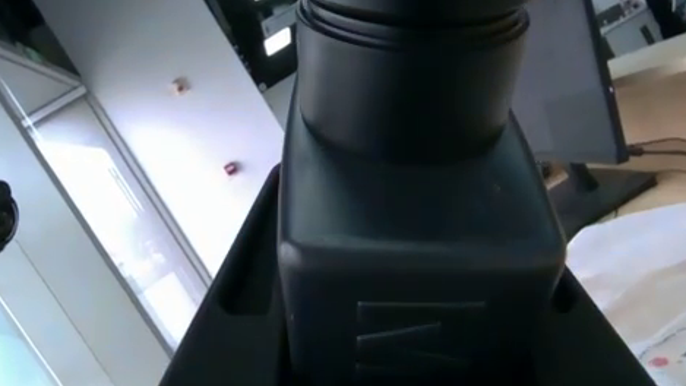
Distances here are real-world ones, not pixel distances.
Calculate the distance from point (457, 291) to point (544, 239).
13 mm
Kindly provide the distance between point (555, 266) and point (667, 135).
1014 mm
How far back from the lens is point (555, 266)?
60 mm
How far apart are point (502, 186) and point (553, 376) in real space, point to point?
29 mm
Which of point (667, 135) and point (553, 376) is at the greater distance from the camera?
point (667, 135)
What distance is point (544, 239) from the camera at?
60 mm
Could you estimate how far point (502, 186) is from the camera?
67 mm
